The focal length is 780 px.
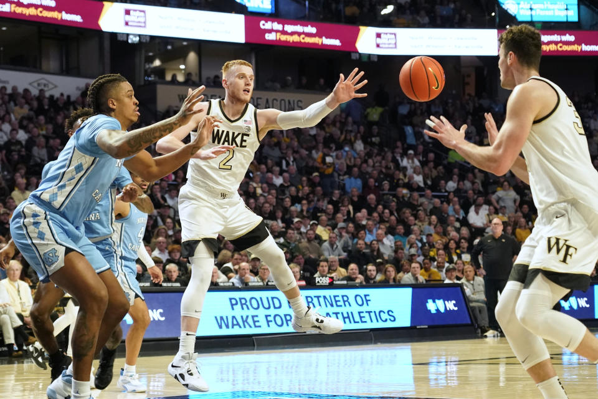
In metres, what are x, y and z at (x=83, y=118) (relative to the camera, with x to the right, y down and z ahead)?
(-1.82, -0.69, 6.61)

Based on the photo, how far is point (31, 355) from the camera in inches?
330

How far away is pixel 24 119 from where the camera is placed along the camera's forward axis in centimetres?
1855

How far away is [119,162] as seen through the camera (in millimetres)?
5480

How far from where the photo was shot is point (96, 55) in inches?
925

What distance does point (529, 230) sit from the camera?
1922 centimetres

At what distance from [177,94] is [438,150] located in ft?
27.5

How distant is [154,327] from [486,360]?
470 centimetres

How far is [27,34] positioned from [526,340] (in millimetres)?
22666

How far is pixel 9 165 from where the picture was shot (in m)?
16.6

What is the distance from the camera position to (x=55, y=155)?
58.2ft

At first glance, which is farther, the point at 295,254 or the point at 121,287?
the point at 295,254

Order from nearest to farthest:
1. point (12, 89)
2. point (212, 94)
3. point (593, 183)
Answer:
point (593, 183)
point (12, 89)
point (212, 94)

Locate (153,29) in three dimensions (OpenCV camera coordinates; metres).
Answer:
(-4.00, -4.67, 21.55)

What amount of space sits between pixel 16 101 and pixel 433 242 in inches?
419

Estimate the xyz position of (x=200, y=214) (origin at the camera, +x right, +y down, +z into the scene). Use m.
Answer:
(-0.81, 0.13, 6.46)

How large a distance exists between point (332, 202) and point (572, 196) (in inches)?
565

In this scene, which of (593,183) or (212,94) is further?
(212,94)

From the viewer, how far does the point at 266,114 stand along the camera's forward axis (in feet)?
22.4

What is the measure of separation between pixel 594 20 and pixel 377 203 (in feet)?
40.4

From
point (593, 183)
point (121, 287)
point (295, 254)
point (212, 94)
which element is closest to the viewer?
point (593, 183)

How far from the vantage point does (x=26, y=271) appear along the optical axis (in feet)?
39.8

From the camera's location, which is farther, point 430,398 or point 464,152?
point 430,398
